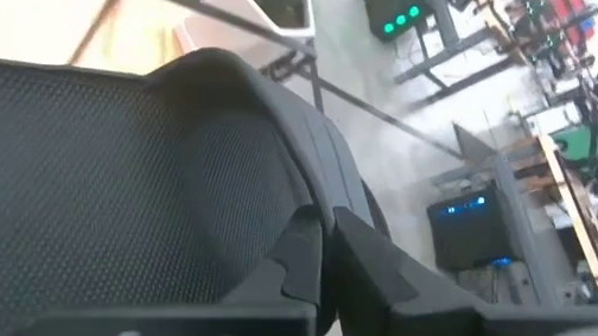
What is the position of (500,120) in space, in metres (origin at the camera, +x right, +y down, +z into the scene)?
(2.155, -0.512, 4.266)

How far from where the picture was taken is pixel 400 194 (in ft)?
8.721

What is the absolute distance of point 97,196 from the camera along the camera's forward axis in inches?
4.17

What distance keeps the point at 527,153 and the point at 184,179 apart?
10.170 ft

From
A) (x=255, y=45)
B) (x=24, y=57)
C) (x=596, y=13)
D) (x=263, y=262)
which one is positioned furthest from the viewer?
(x=596, y=13)

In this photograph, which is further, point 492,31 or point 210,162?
point 492,31

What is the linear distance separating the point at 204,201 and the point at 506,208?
2.824m

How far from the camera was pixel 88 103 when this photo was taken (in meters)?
0.111

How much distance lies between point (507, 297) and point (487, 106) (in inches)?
86.96

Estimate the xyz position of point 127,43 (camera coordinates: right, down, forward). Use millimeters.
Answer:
(-203, -147, 446)

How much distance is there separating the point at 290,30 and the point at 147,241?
389 mm

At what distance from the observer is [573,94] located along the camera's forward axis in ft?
11.487

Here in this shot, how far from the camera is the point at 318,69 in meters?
2.411

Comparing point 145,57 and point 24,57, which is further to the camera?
point 145,57

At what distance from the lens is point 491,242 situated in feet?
8.330

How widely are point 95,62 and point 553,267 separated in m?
3.123

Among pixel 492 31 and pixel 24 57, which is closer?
pixel 24 57

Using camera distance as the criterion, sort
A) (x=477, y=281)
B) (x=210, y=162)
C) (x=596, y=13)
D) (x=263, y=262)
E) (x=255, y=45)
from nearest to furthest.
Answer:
1. (x=263, y=262)
2. (x=210, y=162)
3. (x=255, y=45)
4. (x=477, y=281)
5. (x=596, y=13)

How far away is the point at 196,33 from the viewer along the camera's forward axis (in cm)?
48.1

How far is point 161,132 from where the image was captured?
12.3 cm

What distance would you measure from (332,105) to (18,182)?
235.6cm

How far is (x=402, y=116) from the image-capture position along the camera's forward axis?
3.107 metres

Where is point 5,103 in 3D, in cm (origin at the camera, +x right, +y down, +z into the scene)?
(-7.6, -1.7, 9.6)
